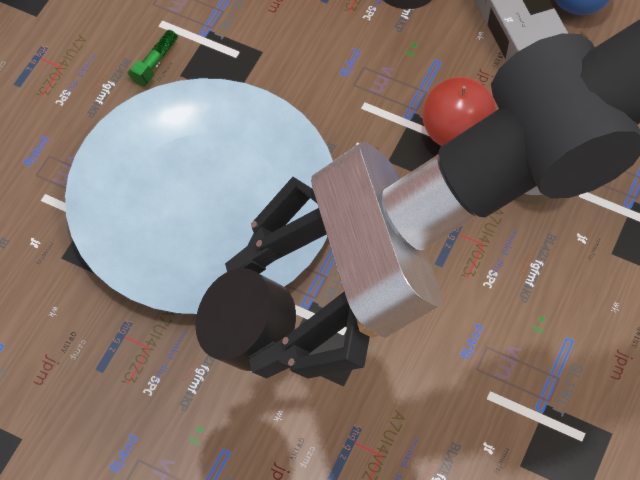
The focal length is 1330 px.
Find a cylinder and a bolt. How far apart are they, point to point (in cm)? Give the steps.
Cylinder: pixel (243, 316), depth ≈ 81.0 cm
Bolt: pixel (146, 67), depth ≈ 111.3 cm
Gap across the image ≈ 21.5 cm
Depth gap = 111.3 − 81.0 = 30.3 cm
Total distance = √(gap across the image² + depth gap²) = √(21.5² + 30.3²) = 37.2 cm
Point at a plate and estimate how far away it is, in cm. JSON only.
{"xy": [187, 187], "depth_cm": 107.5}
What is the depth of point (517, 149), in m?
0.725
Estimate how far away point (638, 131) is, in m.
0.710
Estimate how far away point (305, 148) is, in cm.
108.2
